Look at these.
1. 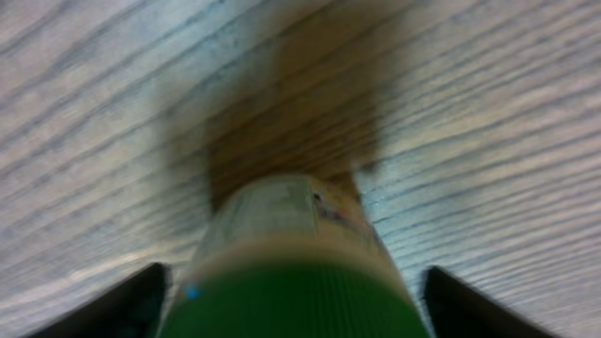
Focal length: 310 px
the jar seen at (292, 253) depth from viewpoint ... 7.1 cm
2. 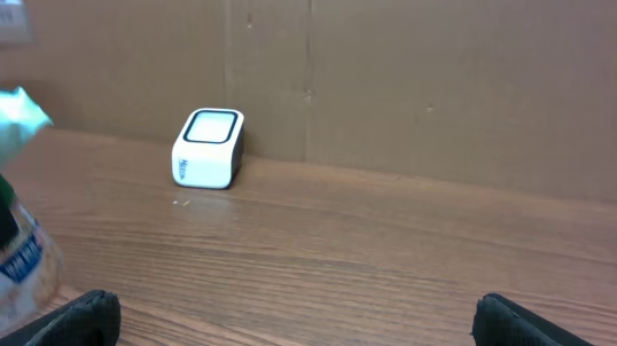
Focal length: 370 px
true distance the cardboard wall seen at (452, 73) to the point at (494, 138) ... 11.7 cm
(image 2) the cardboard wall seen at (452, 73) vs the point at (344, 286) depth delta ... 17.2 cm
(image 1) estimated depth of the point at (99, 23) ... 9.3 cm
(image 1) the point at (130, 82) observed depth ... 10.1 cm
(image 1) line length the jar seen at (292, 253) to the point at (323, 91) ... 5.7 cm
